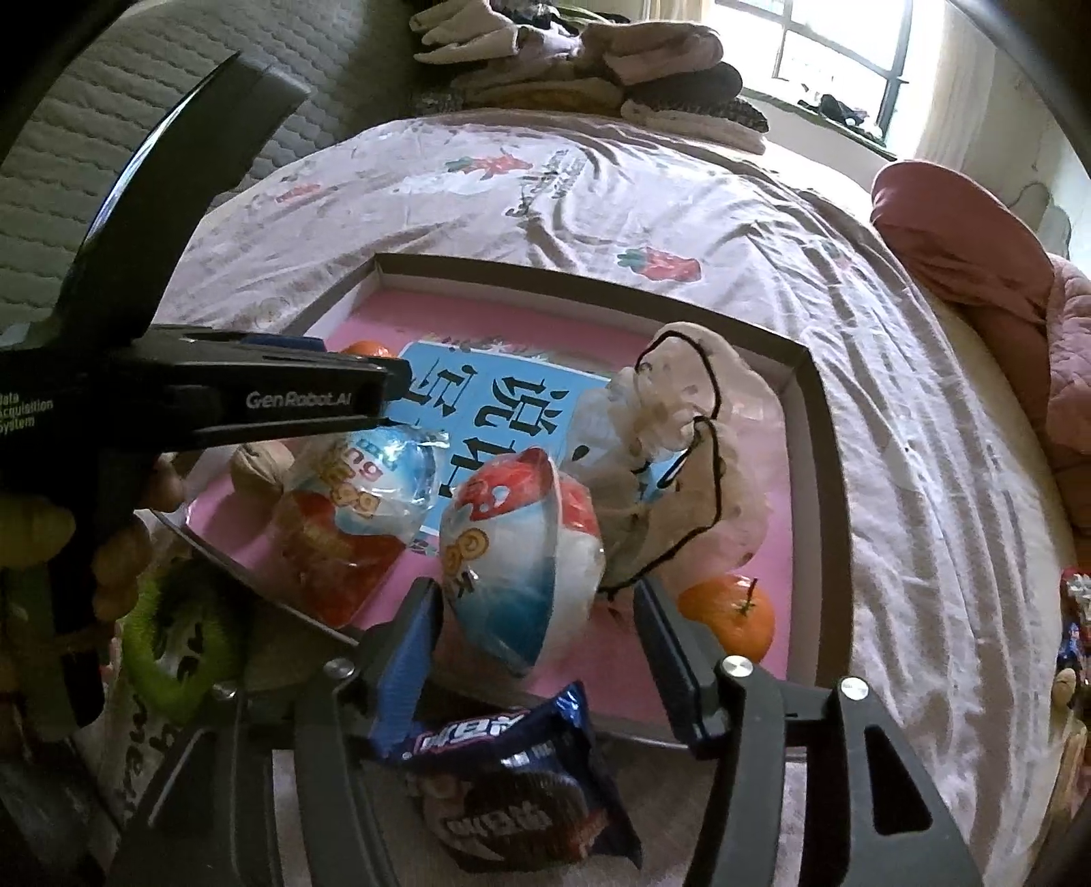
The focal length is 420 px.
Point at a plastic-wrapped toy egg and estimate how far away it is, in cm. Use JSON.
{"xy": [520, 543], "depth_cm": 10.7}
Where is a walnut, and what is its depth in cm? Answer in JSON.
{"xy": [259, 466], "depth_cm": 15.1}
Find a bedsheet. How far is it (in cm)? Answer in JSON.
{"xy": [899, 417], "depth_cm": 22.3}
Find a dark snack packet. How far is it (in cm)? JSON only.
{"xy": [513, 789], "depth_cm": 8.1}
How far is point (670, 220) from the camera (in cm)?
35.3
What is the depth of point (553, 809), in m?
0.08
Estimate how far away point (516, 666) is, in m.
0.10
